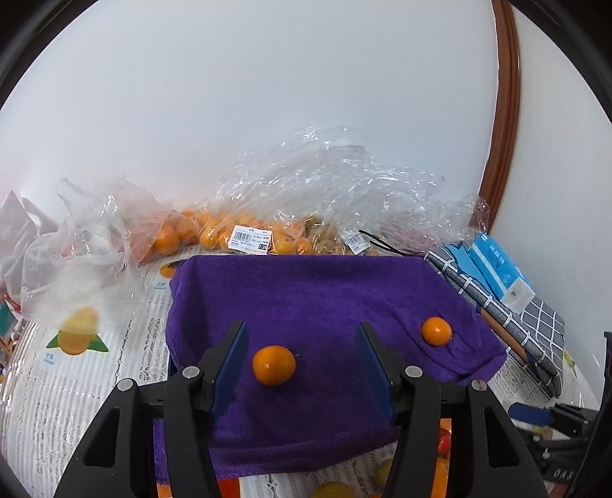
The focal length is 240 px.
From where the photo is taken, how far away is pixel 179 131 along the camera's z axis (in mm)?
297

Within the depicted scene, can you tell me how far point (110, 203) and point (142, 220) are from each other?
0.258 feet

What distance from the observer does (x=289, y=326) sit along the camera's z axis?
0.227 metres

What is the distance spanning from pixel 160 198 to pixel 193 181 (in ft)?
0.228

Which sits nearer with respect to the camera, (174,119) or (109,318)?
(109,318)

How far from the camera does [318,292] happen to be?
279 millimetres

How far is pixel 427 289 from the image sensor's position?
296 millimetres

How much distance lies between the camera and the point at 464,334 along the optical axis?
0.764 ft

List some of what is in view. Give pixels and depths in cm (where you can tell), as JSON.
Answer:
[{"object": "purple towel", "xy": [325, 307], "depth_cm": 26.0}, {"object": "empty crumpled bag", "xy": [77, 261]}]

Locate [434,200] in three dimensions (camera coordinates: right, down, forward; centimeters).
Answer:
(31.6, -15.6, 48.3)

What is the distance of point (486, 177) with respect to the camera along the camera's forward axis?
0.491 m

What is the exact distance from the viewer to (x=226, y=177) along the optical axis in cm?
34.6

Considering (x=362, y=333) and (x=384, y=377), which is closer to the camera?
(x=384, y=377)

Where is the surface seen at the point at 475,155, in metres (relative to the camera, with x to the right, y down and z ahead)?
(0.474, -0.301, 0.459)

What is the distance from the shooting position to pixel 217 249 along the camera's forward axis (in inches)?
12.72

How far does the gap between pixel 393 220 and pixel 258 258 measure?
0.284m

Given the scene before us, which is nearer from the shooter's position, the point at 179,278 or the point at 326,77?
the point at 179,278

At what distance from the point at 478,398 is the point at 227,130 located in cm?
41.7
